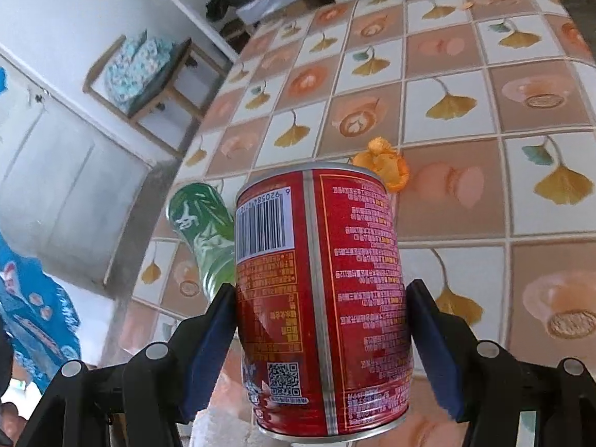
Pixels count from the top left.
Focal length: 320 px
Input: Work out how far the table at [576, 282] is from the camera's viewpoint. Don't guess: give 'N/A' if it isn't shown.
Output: 16.0 centimeters
